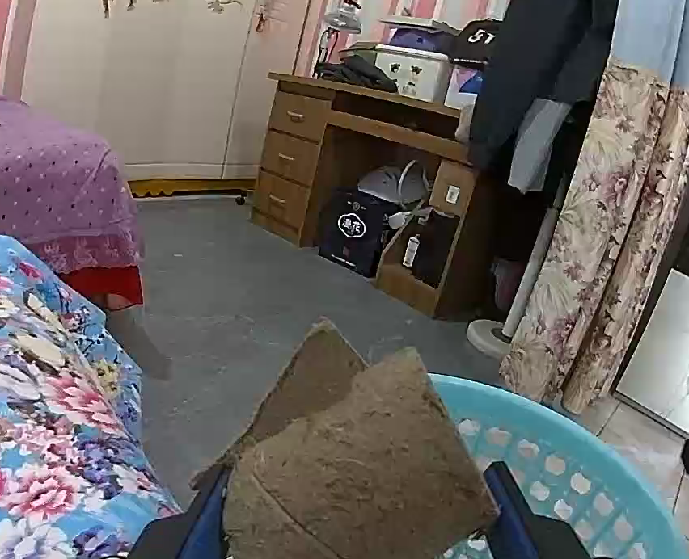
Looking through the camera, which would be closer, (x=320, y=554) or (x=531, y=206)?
(x=320, y=554)

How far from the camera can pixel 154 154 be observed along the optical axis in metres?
2.43

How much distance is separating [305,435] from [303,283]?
5.693 ft

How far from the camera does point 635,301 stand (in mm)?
1151

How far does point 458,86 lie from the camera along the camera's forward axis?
196.9 cm

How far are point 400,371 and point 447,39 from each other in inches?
86.73

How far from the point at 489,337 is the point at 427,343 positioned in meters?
0.24

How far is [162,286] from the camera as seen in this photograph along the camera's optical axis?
5.091 ft

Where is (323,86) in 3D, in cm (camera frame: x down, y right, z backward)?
(-81.5, -8.8, -198.7)

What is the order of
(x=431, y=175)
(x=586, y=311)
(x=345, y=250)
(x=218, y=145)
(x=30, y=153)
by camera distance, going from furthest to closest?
(x=218, y=145)
(x=345, y=250)
(x=431, y=175)
(x=586, y=311)
(x=30, y=153)

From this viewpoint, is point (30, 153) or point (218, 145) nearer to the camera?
point (30, 153)

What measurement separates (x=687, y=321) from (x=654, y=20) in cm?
96.6

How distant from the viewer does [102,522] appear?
6.49 inches

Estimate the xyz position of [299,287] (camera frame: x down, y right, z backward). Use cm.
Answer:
(2.6, -16.0, -178.9)

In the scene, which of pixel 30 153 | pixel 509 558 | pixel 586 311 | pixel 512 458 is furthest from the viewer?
pixel 586 311

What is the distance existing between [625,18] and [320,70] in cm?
145.6

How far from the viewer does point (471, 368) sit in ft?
4.83

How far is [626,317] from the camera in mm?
1171

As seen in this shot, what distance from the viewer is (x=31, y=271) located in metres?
0.37

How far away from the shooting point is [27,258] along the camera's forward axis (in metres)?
0.39

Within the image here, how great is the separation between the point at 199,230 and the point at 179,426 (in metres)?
1.33

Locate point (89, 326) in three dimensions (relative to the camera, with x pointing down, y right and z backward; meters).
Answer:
(0.035, -0.222, -0.395)

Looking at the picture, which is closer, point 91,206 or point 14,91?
point 91,206
